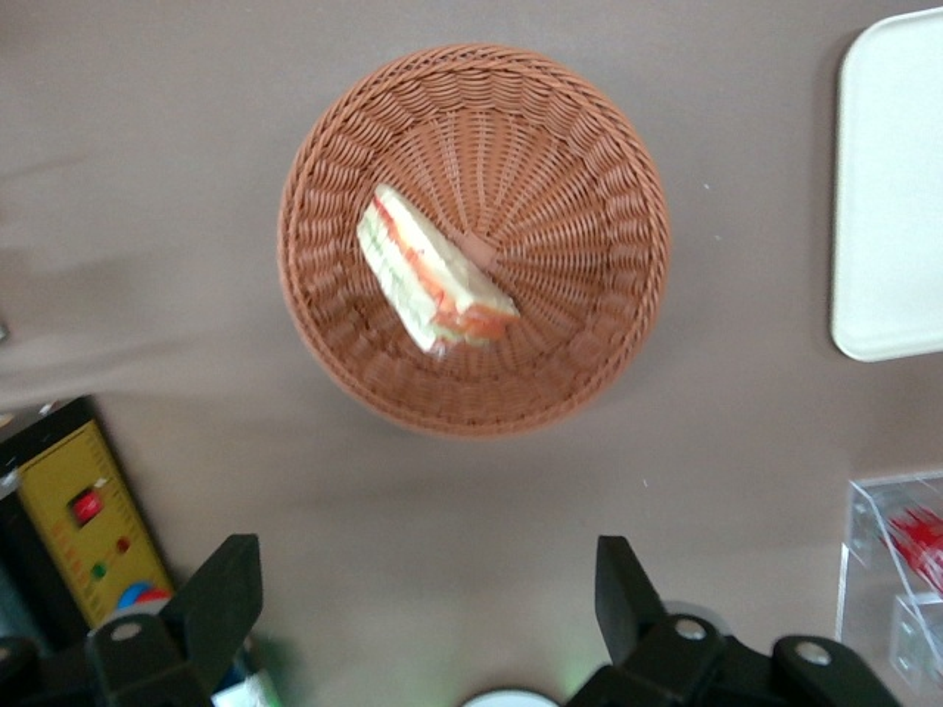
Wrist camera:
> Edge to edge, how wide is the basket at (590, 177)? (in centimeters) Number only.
28.9
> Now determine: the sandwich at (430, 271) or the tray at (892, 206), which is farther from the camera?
tray
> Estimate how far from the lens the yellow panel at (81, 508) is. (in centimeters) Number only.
48.7
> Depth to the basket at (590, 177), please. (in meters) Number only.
0.443
